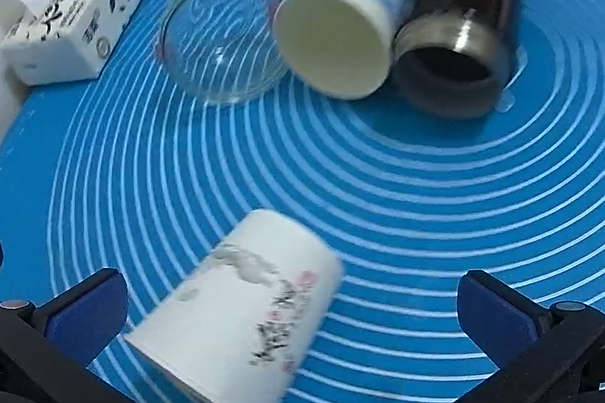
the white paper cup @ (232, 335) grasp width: 2.2 in
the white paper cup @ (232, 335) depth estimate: 7.4 in
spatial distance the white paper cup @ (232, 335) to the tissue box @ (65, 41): 11.5 in
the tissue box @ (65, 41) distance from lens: 15.0 in
